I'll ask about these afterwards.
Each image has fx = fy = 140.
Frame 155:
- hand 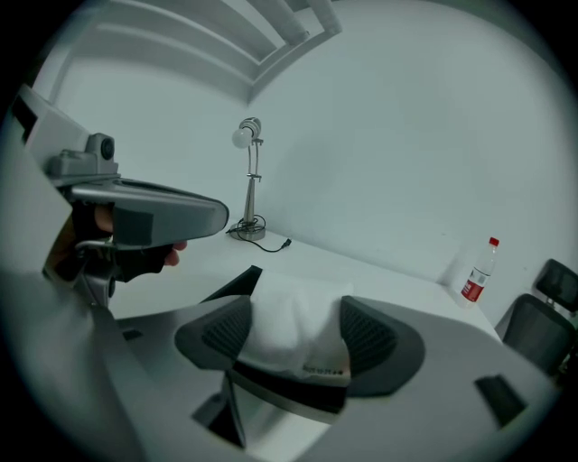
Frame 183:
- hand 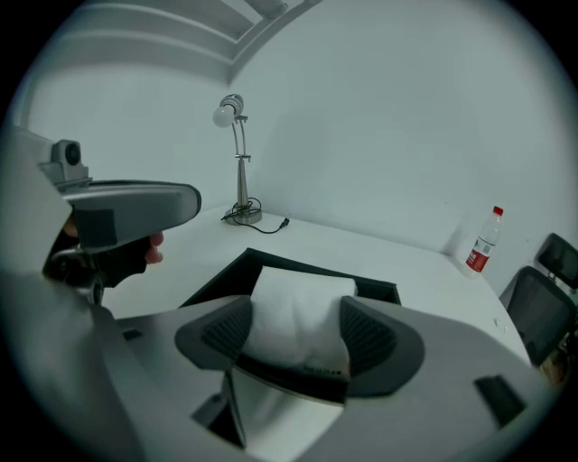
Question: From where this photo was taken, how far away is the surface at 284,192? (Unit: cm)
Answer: 56.7 centimeters

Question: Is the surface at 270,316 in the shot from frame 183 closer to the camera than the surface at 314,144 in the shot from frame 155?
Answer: yes

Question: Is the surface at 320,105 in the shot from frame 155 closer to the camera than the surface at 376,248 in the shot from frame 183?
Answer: no

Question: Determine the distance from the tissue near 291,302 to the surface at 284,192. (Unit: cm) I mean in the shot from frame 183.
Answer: 52.0 centimeters

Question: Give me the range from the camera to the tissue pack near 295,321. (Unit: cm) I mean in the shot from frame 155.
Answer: 8.5 centimeters

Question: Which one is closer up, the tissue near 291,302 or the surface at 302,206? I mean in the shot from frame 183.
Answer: the tissue near 291,302

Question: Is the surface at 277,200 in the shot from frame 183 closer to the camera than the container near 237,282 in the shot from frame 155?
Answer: no

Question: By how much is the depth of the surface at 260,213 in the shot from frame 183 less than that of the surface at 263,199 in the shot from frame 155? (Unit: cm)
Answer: 11.1 centimeters

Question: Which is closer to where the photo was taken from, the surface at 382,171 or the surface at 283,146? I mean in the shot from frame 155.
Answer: the surface at 382,171

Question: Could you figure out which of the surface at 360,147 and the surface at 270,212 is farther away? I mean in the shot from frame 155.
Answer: the surface at 270,212

